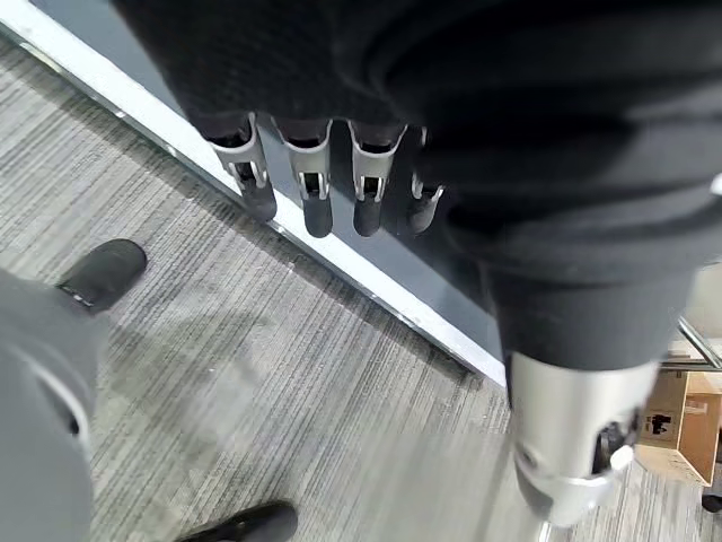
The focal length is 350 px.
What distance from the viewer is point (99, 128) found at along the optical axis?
49.5 centimetres

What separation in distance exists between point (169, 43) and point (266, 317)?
520 mm

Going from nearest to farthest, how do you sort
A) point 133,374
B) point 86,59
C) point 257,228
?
1. point 86,59
2. point 133,374
3. point 257,228

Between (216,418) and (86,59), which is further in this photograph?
(216,418)

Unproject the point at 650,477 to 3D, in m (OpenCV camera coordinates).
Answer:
(0.752, 0.497, 0.943)

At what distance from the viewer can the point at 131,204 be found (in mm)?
501

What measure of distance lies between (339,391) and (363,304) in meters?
0.157

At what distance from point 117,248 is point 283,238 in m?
0.227

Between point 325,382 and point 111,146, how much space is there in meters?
0.469

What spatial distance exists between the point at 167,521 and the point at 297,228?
0.433 meters

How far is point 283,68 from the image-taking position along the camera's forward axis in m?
0.064

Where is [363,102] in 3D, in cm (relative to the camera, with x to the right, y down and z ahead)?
(-0.1, -3.7, 6.9)

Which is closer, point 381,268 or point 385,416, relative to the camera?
point 381,268

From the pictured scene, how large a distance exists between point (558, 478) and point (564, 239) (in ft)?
0.189

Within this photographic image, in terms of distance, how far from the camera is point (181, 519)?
1.591 feet

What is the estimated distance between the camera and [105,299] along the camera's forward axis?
443mm

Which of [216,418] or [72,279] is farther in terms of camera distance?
[216,418]

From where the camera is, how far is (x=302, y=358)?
0.578m

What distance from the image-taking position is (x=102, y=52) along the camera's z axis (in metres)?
0.393

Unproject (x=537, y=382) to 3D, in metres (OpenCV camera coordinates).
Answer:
(0.034, 0.019, 0.072)

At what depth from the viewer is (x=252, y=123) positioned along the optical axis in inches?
4.44

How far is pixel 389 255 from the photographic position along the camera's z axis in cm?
52.9

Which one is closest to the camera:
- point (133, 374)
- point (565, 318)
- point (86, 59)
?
point (565, 318)
